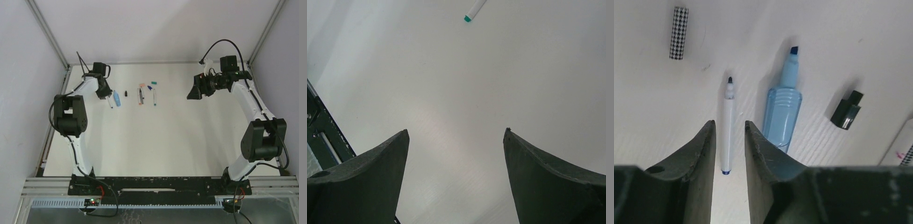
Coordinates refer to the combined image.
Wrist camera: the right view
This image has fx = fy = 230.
the black cap at pixel [846, 110] max extent ... 0.033 m
nearest pick (the thin white pen at pixel [727, 124], the black-and-white checked cap at pixel [678, 33]) ... the black-and-white checked cap
the thick light-blue pen at pixel [785, 106] range from camera ... 0.177 m
the black cap at pixel [846, 110] distance from lens ... 0.188 m
